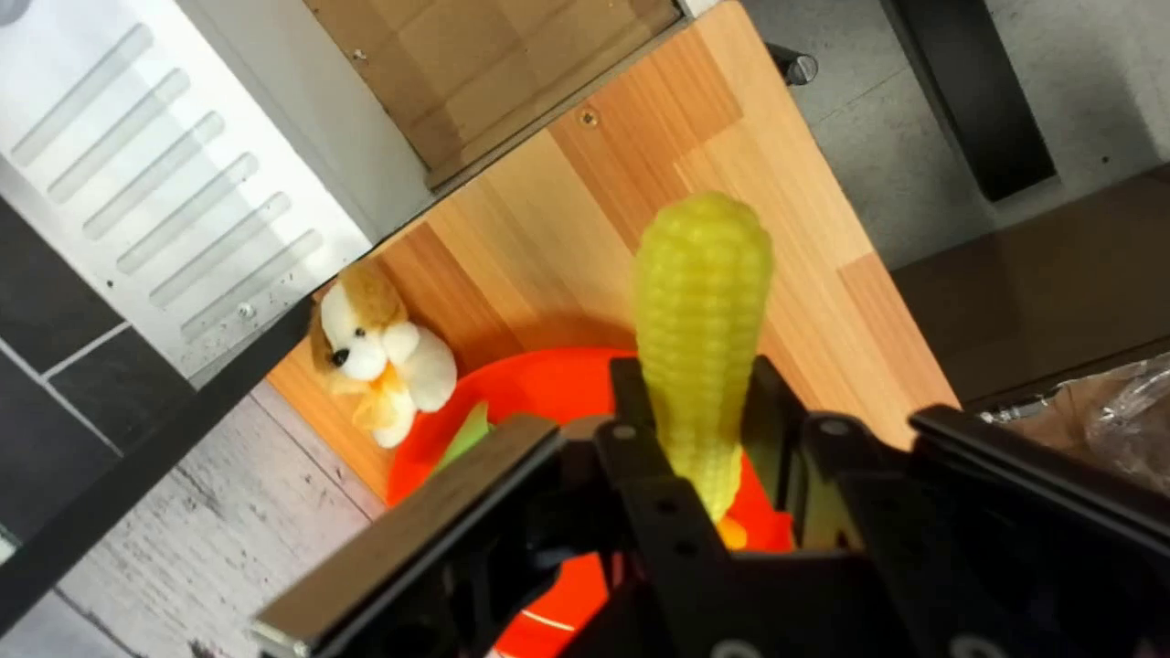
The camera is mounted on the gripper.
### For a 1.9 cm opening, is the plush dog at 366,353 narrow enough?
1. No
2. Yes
1.

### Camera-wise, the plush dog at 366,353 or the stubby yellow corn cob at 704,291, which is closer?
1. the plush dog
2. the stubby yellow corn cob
2.

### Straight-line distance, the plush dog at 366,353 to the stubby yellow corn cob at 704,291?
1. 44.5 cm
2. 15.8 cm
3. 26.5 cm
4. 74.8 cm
2.

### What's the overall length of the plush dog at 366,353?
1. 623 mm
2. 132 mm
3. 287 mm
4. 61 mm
4.

